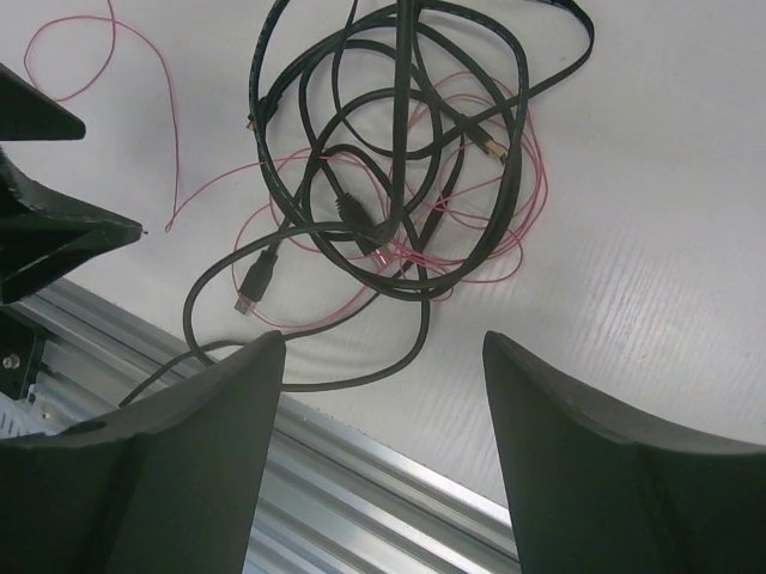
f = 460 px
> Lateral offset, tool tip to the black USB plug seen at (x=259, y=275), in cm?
8.7 cm to the left.
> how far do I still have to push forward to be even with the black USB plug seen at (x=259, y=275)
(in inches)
About 5.2 in.
